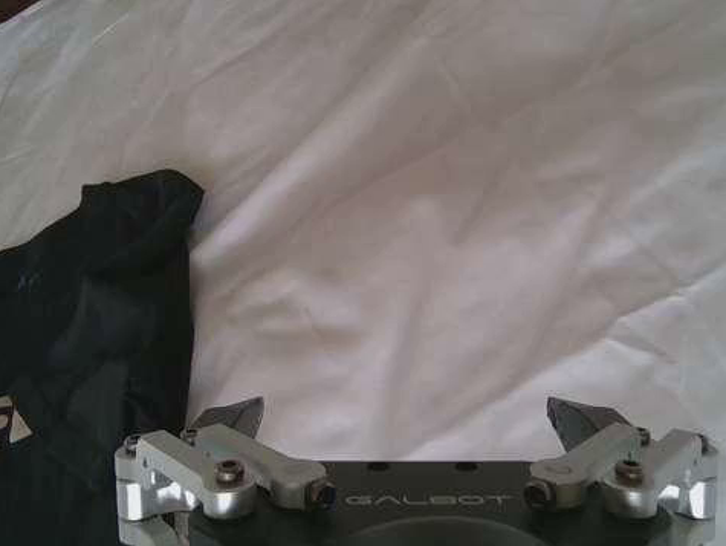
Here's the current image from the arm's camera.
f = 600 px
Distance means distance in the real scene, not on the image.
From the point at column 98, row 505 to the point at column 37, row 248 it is 0.321m.
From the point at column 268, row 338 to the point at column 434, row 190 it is 0.134m.
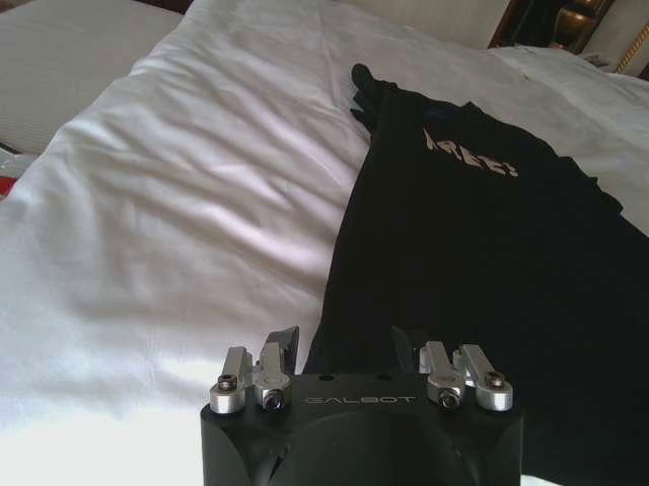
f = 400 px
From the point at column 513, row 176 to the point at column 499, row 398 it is 0.550m.
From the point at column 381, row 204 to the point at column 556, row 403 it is 0.237m.
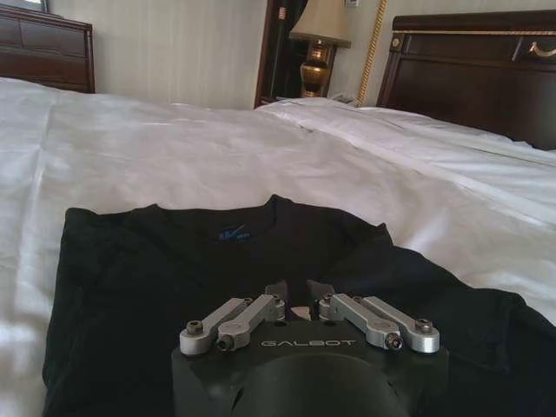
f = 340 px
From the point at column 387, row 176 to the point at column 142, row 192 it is 0.562m.
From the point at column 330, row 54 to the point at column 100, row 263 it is 2.602m.
